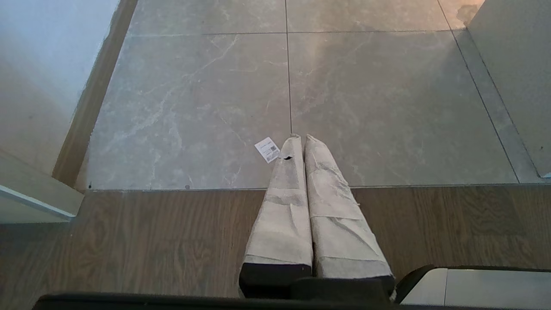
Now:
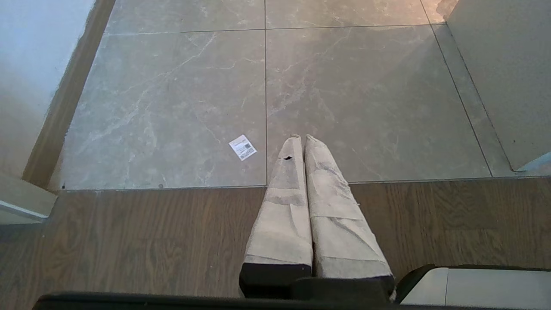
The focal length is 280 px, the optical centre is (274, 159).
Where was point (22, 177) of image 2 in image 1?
[52, 175]
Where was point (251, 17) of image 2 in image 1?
[272, 21]
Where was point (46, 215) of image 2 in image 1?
[74, 214]
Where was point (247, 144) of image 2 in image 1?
[272, 146]
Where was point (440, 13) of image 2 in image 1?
[460, 19]
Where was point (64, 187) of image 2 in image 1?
[91, 186]
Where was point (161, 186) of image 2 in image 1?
[187, 187]
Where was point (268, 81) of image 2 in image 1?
[291, 84]
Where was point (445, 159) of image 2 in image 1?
[471, 164]
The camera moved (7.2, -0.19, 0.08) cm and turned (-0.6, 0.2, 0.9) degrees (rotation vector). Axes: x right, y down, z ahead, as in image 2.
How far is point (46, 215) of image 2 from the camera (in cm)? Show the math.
Same point in image 1: (74, 214)
Lens distortion: small
Without the rotation = (74, 214) rotated by (0.6, -0.2, -0.9) degrees = (74, 214)
Parallax in x = 74 − 46 = 28 px
Pixels from centre = 74 − 274 = -200 px
Depth = (focal length × move right − pixels from centre × move ahead) / parallax = (280 × 7.2 − (-200) × 0.08) / 28 = (2016 − (-16)) / 28 = 2032 / 28 = 72.6 cm
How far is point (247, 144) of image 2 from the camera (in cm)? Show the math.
Same point in image 1: (272, 146)
Lens distortion: small
Without the rotation = (272, 146) rotated by (0.6, -0.2, -0.9) degrees = (271, 143)
Parallax in x = 271 − 247 = 24 px
Pixels from centre = 271 − 274 = -3 px
Depth = (focal length × move right − pixels from centre × move ahead) / parallax = (280 × 7.2 − (-3) × 0.08) / 24 = (2016 − (-0.24)) / 24 = 2016.24 / 24 = 84.0 cm
